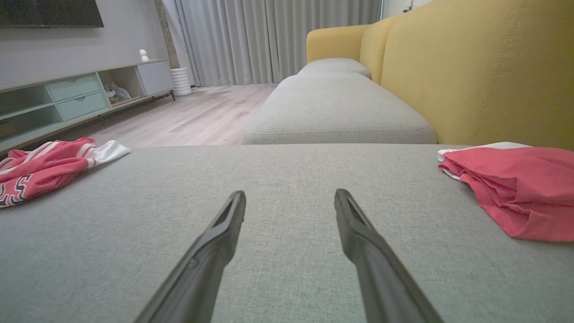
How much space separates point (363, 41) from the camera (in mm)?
2259

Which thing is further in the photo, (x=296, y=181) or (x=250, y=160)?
(x=250, y=160)

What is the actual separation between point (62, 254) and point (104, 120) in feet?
9.185

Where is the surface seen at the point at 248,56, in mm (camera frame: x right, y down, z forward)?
(-626, -1963, 3502)

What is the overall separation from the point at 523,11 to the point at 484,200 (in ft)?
1.425

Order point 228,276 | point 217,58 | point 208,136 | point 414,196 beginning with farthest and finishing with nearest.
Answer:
point 217,58 > point 208,136 > point 414,196 > point 228,276

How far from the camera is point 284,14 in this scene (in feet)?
10.289

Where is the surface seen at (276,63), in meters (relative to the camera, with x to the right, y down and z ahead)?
(-0.167, -1.840, 3.479)

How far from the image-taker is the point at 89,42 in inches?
82.17

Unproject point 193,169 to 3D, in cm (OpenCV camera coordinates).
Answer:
(-14.8, -1.6, 35.0)

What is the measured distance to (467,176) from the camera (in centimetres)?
25.7

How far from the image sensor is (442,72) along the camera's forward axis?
616mm

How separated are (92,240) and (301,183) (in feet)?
0.798

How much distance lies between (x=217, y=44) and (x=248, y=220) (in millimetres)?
4066

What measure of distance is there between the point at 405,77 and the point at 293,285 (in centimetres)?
105.9

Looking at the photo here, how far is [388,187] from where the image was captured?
0.892ft

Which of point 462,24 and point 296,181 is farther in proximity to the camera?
point 462,24

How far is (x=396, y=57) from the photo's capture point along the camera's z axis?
109.5 cm

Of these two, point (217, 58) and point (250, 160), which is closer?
point (250, 160)

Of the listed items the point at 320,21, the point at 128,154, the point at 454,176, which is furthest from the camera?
the point at 320,21

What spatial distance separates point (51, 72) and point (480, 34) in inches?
113.27

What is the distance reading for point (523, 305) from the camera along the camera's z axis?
148 mm

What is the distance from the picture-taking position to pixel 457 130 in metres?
0.545
